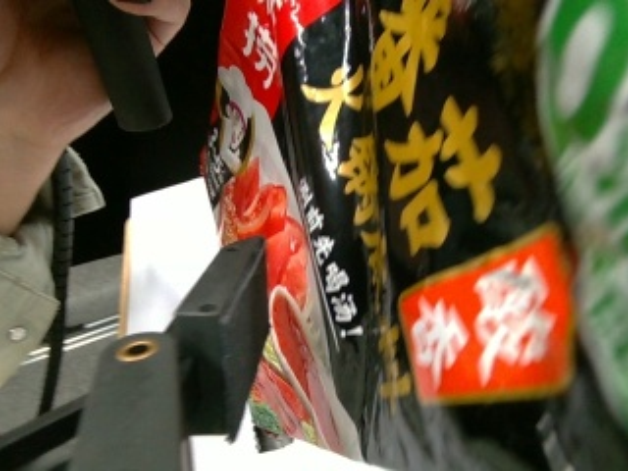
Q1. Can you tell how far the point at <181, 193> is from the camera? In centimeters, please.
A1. Roughly 46.1 cm.

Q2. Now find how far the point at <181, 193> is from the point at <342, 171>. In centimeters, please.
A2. Roughly 38.6 cm.

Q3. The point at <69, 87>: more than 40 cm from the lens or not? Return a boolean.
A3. False

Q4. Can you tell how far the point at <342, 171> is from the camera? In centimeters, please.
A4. Roughly 10.5 cm.

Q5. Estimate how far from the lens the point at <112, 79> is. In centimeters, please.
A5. Roughly 18.1 cm.

